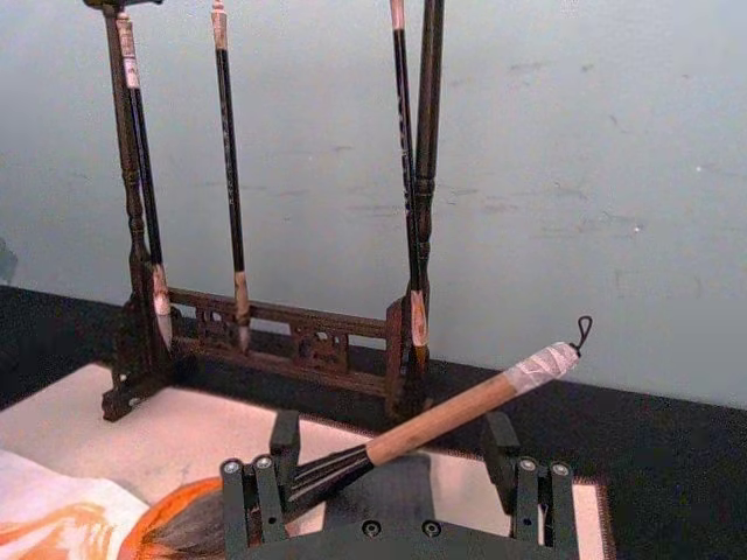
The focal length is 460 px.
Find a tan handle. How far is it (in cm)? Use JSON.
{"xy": [553, 361], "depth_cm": 22.0}
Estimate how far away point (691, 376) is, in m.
0.42
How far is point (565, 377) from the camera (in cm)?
46.3
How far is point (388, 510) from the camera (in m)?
0.25
